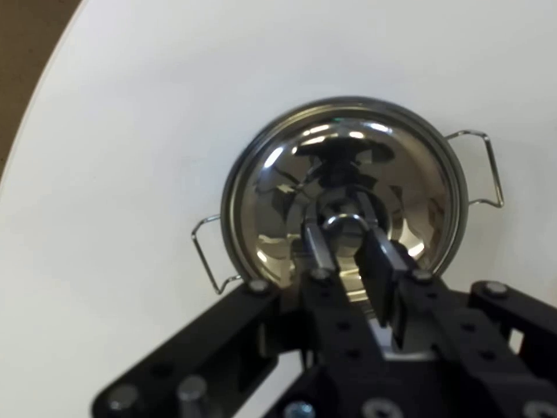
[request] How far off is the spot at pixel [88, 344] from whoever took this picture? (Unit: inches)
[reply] The distance between the lens and the spot at pixel [88, 344] is 10 in.
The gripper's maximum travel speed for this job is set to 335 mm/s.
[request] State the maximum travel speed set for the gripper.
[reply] The gripper's maximum travel speed is set to 335 mm/s.
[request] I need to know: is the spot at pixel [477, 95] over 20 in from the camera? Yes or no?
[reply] No
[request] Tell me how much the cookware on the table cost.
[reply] The photo can't show what the cookware cost, so I can't tell.
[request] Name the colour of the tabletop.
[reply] The tabletop is white.
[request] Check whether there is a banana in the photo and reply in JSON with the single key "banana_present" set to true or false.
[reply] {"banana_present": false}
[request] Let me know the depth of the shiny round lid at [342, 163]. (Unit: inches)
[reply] From the lens, the shiny round lid at [342, 163] is about 7 in away.
